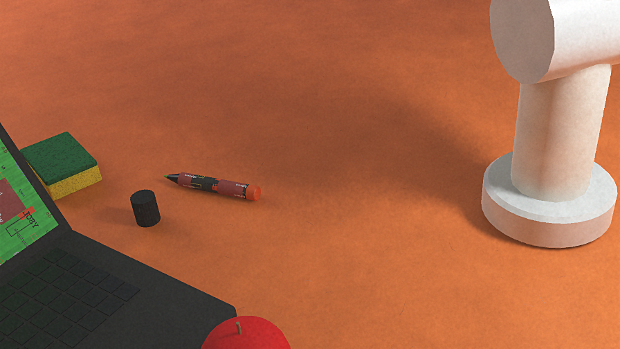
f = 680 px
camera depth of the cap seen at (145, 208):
0.649 m.
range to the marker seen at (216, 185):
0.689 m.
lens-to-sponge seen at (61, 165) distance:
0.718 m.
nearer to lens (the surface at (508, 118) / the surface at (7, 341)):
The surface at (7, 341).
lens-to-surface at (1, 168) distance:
0.614 m.
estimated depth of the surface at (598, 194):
0.593 m.
